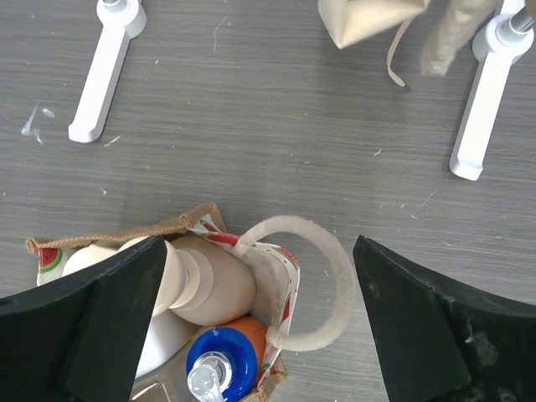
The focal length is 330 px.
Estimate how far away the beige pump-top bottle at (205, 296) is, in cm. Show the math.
Real size ≈ 6.4 cm
Endpoints: (200, 325), (215, 245)
Size in the image = sqrt((215 - 200)^2 + (325 - 245)^2) = 81 px
Distance = focal length * real size / size in the image = 330 * 6.4 / 81 = 26.1 cm
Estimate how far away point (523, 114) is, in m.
0.40
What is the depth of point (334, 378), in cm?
37.2
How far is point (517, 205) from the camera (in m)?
0.39
